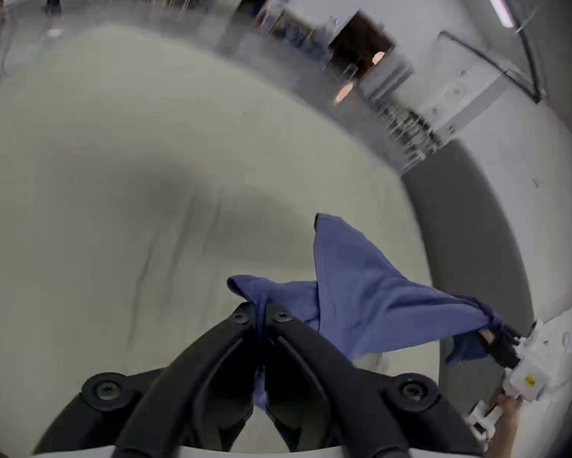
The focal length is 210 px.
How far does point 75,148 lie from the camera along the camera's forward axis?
8.95 inches

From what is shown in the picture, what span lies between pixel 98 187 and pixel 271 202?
1.093 ft

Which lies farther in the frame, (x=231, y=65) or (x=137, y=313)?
(x=231, y=65)

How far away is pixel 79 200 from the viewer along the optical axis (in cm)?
21.8

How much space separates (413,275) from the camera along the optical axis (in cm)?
75.7

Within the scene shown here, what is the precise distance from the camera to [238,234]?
0.374 metres

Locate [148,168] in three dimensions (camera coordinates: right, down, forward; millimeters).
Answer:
(-238, -104, 310)

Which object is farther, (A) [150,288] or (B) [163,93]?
(B) [163,93]

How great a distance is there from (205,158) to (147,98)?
0.217 m

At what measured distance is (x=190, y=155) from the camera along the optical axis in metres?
0.371

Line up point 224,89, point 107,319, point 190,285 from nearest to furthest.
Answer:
point 107,319 < point 190,285 < point 224,89

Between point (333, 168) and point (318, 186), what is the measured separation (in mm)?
136

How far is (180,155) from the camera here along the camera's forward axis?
358mm

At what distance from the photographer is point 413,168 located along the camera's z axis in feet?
3.988

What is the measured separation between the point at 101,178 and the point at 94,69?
36.2 centimetres

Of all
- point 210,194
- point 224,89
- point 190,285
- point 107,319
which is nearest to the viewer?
point 107,319

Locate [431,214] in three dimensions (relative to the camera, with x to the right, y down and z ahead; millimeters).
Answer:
(832, -64, 1052)

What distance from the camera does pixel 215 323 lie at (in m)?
0.294

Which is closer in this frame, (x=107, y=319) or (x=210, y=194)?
(x=107, y=319)

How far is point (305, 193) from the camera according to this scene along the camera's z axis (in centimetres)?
53.0

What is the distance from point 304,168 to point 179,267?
16.50 inches

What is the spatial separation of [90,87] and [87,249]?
38.9 centimetres

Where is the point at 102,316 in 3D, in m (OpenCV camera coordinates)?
(-0.235, 0.125, 0.197)
